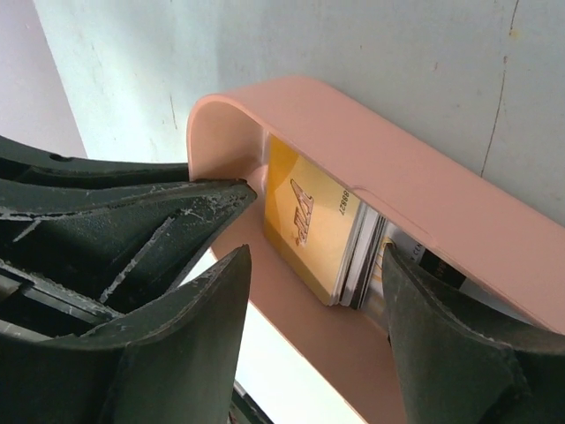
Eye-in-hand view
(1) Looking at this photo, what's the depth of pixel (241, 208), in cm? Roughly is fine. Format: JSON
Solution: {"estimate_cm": 19}
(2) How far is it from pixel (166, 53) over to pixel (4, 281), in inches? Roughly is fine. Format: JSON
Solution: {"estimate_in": 6}
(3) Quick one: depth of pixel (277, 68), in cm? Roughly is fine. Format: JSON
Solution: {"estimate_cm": 17}
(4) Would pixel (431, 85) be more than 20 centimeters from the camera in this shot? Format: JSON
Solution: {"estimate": false}
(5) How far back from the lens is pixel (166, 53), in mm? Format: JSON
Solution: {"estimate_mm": 234}
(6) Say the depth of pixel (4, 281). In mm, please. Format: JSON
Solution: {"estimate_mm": 142}
